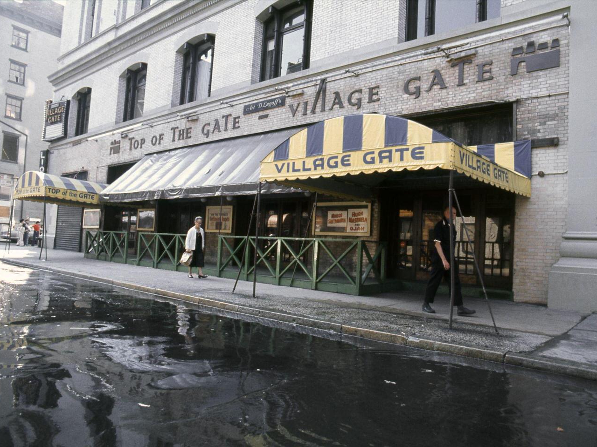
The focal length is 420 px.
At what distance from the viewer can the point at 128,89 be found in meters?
20.6

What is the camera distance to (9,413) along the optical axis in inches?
125

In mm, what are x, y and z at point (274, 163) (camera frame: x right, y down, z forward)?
(-518, -1270, 9002)

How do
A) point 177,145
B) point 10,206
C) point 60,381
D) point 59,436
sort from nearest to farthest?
point 59,436, point 60,381, point 177,145, point 10,206

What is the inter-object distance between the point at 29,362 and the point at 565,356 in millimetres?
5904

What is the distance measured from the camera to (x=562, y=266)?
8.24 metres

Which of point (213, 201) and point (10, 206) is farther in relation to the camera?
point (10, 206)

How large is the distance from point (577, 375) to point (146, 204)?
54.6ft

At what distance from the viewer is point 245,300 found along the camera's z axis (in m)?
8.70

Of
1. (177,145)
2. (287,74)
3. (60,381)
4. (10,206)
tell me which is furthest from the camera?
(10,206)

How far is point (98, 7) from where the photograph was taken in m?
22.5

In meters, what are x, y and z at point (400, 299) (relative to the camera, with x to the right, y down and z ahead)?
(2.27, 1.69, 9.37)

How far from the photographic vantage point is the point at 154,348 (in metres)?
5.14

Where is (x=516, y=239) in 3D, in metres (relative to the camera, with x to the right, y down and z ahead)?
(4.75, 0.34, 9.16)

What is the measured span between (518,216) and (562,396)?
587 cm

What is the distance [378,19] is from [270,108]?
14.0 ft

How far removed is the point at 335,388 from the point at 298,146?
552cm

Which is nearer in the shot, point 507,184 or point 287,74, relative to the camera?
point 507,184

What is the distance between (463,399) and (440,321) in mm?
3176

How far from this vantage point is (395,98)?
11.1 m

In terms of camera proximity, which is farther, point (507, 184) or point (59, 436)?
point (507, 184)

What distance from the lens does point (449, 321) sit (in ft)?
21.0

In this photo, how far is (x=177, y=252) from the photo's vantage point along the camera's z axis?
14.5 metres
